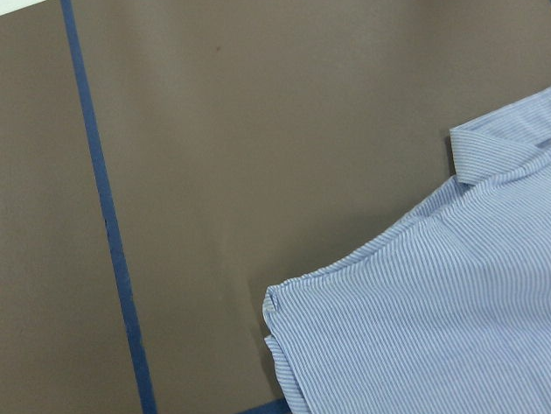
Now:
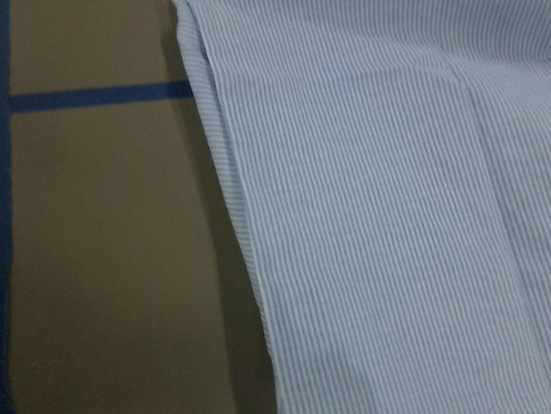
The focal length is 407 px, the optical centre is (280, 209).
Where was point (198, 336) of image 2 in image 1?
out of view
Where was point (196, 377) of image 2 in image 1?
out of view
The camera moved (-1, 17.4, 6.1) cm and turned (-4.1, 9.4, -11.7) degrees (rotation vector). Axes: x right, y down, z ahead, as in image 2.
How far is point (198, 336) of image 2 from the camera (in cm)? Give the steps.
Match in image 1: out of view, so can't triangulate
Depth ≈ 18.0 cm
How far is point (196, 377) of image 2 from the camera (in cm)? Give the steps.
Match in image 1: out of view, so can't triangulate
Depth ≈ 17.6 cm
